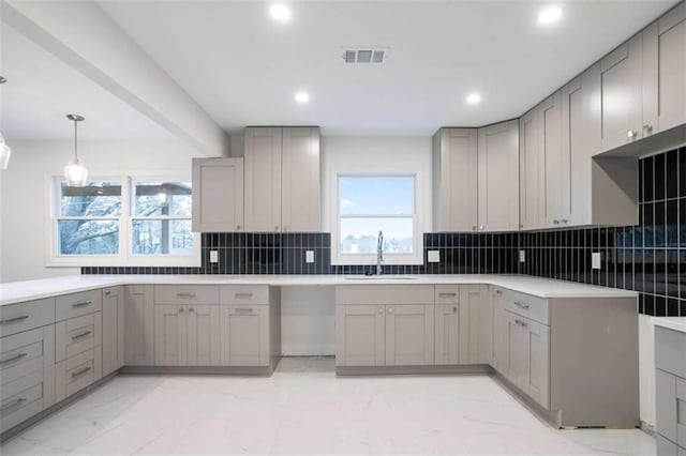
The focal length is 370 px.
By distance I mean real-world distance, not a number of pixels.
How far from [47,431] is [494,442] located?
2819 mm

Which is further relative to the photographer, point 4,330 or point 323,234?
point 323,234

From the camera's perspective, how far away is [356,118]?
3.48 metres

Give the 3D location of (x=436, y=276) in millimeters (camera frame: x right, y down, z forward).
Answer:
(996, 518, 3883)

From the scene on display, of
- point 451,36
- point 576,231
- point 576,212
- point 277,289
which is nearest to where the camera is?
point 451,36

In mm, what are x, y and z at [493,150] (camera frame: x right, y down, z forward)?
(1496, -772, 3631)

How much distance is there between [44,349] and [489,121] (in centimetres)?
406

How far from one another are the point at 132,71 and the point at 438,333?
10.1ft

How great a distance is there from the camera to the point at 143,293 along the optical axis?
3357mm

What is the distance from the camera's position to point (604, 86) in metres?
2.31

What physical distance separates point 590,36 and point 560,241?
70.3 inches

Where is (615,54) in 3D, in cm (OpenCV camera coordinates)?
(164, -105, 220)

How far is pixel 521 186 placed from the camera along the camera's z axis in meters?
3.43

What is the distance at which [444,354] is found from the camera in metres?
3.33

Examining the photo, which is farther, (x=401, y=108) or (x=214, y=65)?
(x=401, y=108)

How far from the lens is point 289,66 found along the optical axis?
2449 millimetres

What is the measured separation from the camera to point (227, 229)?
3727 mm

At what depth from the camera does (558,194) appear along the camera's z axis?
2820 mm

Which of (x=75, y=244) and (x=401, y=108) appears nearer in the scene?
(x=401, y=108)

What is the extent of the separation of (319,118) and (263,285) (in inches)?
65.2

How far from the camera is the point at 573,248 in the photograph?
3.09 metres

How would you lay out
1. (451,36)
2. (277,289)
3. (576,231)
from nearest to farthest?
1. (451,36)
2. (576,231)
3. (277,289)

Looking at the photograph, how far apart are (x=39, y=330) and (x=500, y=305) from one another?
3429 mm
